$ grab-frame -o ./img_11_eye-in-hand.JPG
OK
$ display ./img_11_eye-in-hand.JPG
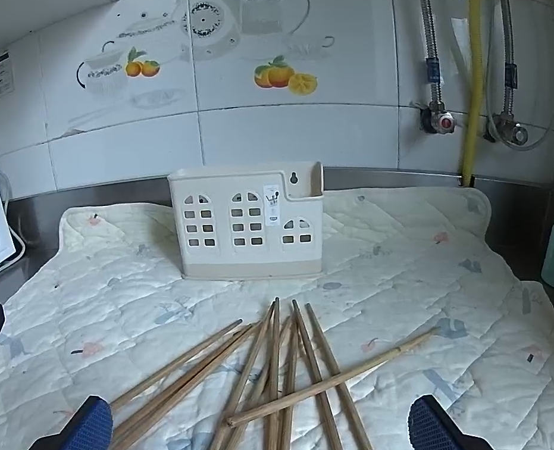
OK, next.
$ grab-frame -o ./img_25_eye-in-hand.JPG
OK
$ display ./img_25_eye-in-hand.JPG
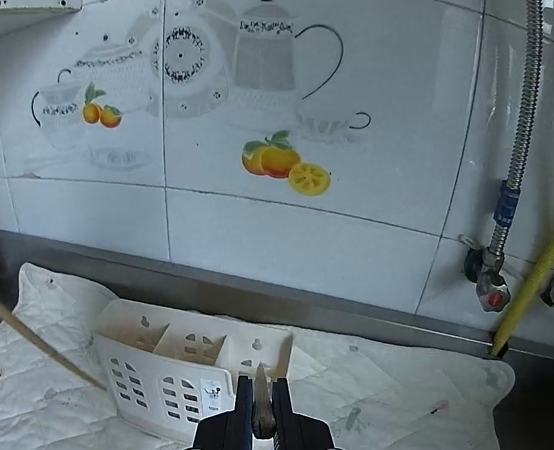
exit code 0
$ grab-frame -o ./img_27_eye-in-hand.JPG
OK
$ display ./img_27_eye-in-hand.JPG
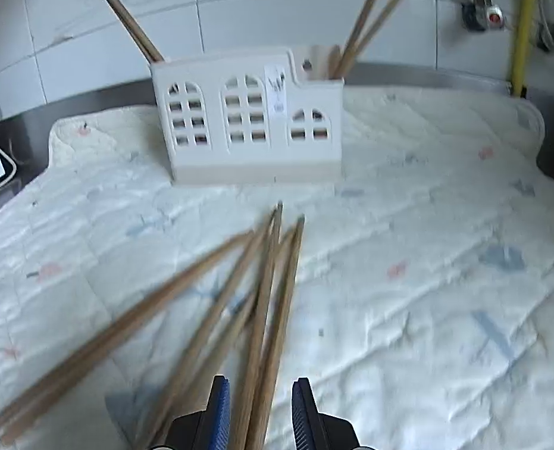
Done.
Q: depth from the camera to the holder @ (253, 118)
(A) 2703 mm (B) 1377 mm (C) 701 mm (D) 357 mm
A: D
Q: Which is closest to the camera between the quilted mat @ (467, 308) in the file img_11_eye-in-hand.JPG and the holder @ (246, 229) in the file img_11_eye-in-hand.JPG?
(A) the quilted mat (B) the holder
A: A
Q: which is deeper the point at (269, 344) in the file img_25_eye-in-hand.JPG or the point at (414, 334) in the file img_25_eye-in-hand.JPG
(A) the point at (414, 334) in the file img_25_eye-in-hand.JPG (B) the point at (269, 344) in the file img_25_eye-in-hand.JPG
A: A
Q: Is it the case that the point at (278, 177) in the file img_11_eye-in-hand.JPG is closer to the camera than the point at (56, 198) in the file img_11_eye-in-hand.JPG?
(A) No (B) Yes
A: B
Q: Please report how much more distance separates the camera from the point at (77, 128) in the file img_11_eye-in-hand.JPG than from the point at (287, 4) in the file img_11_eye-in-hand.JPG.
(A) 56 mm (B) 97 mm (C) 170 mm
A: B
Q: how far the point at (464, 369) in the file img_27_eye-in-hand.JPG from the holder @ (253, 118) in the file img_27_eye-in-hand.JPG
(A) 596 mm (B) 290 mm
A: B
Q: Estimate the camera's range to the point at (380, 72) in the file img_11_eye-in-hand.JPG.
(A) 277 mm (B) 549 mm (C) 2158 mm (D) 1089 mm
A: B
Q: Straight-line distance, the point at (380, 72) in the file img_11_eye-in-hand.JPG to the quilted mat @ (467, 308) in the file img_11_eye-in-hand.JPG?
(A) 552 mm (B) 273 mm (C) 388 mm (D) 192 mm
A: C
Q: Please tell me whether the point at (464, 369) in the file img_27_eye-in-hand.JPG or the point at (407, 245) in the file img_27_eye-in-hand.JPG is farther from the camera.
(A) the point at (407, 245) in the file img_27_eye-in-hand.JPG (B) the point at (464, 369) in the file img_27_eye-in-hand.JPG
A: A
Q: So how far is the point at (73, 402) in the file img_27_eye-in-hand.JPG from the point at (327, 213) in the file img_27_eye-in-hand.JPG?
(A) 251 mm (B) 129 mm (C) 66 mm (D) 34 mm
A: A
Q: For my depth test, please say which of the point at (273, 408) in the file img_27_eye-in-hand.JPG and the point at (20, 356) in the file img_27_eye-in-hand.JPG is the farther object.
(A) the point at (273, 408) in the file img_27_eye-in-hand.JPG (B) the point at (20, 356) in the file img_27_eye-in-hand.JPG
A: B
